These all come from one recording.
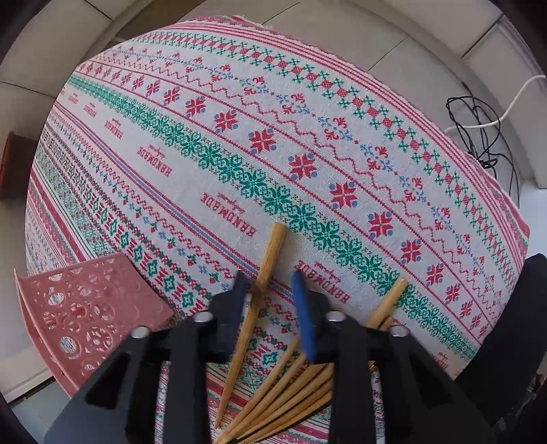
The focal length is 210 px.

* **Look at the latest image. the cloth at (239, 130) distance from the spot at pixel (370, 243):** 104 mm
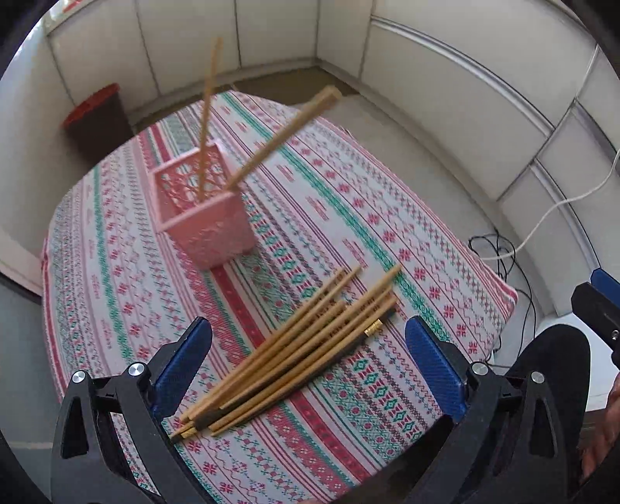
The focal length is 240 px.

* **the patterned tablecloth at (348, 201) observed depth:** 293 mm
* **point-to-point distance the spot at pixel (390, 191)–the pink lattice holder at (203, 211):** 241 mm
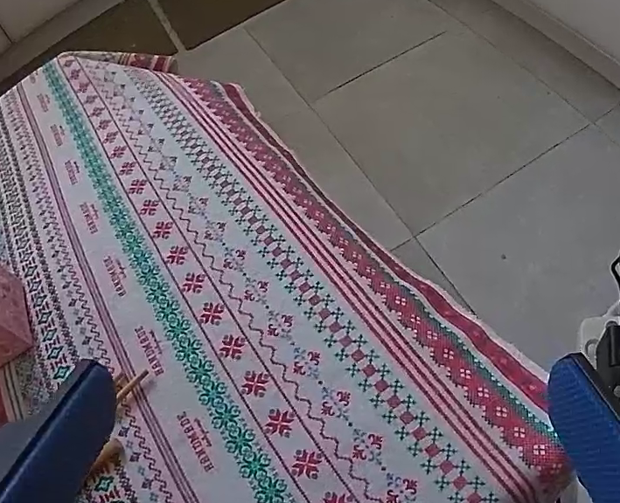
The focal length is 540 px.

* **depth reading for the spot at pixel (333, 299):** 314 mm
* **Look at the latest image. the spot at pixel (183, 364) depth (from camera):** 323 mm
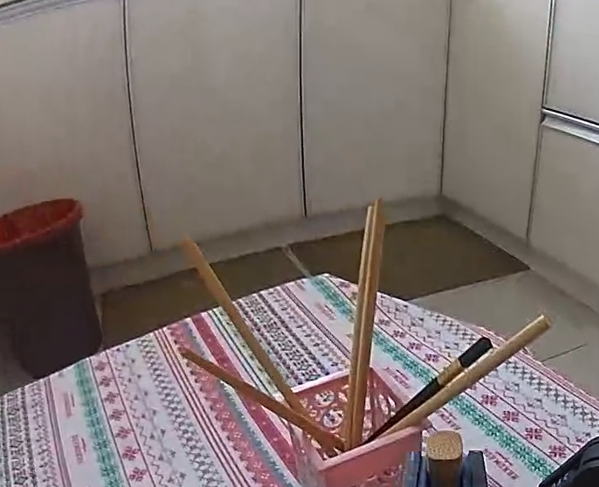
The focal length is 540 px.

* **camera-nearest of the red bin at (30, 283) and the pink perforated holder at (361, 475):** the pink perforated holder
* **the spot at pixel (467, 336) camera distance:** 558 mm
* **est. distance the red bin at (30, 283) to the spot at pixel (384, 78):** 938 mm
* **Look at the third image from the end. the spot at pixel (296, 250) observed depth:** 261 mm
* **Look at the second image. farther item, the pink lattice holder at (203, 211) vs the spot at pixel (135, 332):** the spot at pixel (135, 332)
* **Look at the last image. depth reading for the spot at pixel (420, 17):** 1280 mm
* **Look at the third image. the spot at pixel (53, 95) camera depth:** 535 mm
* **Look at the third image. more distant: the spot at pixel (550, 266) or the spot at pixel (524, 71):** the spot at pixel (524, 71)
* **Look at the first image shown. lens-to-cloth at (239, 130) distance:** 121 mm
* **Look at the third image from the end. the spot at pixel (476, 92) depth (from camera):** 421 mm
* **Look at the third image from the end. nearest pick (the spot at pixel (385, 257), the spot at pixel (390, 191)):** the spot at pixel (385, 257)
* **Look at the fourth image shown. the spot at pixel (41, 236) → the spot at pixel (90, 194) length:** 293 mm
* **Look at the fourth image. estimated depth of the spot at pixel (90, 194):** 1194 mm
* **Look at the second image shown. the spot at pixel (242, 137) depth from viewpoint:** 344 mm
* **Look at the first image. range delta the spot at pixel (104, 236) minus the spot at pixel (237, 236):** 20 mm
